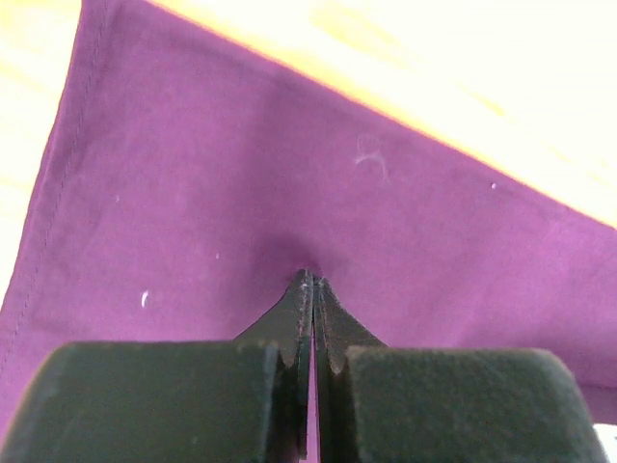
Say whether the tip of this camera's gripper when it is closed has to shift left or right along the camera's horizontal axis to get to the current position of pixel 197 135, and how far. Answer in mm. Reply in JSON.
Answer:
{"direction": "left", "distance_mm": 40}

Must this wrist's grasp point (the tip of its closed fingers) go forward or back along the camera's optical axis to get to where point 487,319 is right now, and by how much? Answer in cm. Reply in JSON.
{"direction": "forward", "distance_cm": 2.9}

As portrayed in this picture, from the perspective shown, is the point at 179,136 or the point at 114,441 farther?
the point at 179,136

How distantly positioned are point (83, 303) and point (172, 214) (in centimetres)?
4.7

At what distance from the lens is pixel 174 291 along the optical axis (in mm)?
143

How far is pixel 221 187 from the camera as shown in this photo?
137 mm

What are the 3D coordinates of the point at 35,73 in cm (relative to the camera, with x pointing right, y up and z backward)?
(-8.8, 5.1, -11.7)

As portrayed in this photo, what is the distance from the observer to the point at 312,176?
5.60 inches

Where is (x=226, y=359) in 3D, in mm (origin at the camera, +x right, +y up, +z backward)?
(-8, -11, -34)

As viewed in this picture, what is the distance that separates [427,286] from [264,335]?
3.99 inches

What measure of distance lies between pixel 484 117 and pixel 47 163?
16.1 centimetres

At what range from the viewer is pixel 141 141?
0.416 ft

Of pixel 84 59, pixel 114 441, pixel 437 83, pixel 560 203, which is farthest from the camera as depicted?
pixel 560 203

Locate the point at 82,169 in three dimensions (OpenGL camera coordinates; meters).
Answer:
(-0.078, 0.022, -0.126)

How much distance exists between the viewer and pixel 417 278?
0.536ft

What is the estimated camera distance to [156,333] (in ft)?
0.481

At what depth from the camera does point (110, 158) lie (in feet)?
0.414

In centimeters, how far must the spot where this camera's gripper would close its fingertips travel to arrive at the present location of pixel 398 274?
3.8

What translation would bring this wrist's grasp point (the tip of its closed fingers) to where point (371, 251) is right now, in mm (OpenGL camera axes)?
(24, 12, -6)

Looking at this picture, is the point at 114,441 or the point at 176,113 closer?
the point at 114,441

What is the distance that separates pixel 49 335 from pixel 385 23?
16.8 centimetres

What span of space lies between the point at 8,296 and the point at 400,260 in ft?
0.485

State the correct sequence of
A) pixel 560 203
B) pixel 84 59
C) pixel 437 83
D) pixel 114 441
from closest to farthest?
pixel 114 441 → pixel 84 59 → pixel 437 83 → pixel 560 203

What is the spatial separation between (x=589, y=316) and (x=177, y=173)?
20.8cm

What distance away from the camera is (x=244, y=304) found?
15.0cm

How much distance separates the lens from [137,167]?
12.9cm
